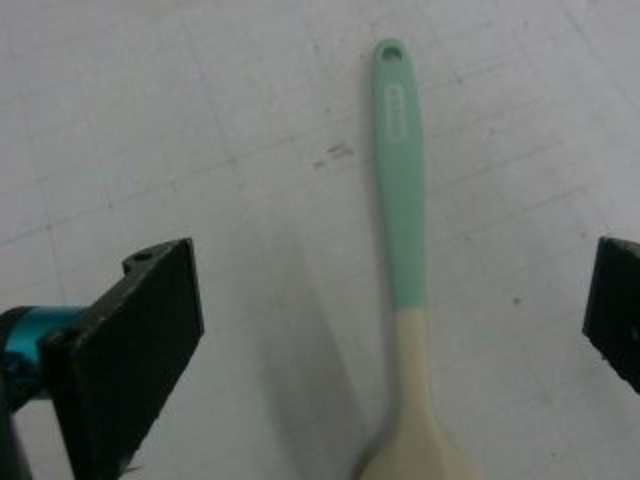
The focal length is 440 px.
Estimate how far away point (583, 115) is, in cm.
16.8
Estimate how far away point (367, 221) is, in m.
0.158
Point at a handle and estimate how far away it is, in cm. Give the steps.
Position in the image: (397, 133)
Edge pixels: (378, 176), (422, 173)
Span in pixels = sqrt((422 - 378)^2 + (176 - 173)^2) = 44 px
True span: about 1.6 cm
Distance = focal length * true span / span in pixels = 440 * 1.6 / 44 = 16.0 cm
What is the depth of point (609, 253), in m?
0.090
